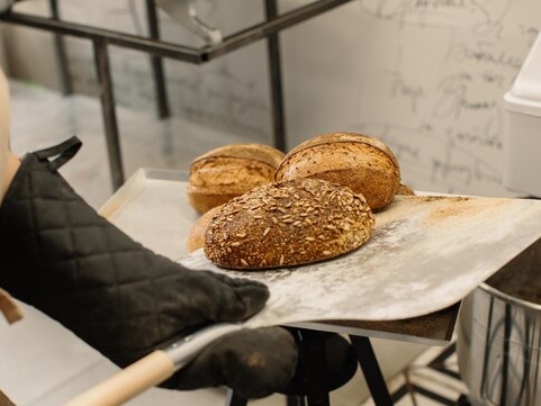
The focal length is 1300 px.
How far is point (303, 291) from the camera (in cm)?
145.8
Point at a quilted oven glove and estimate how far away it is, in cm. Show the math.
Position in the image: (126, 286)
Edge pixels: (0, 209), (286, 382)
Size in the image = sqrt((286 - 0)^2 + (382 - 209)^2) = 334 px
True size ≈ 34.8 cm
Depth = focal length * true size / size in the image = 1300 * 34.8 / 334 = 135.4 cm
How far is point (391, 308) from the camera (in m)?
1.37
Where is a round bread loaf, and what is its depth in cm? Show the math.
Position in the image: (287, 224)
Edge pixels: (206, 240), (370, 210)
Size in the image = sqrt((370 - 206)^2 + (240 - 210)^2) = 167 px
True size ≈ 19.9 cm
Depth = focal length * true size / size in the image = 1300 * 19.9 / 167 = 154.9 cm
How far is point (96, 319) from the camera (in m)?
1.35
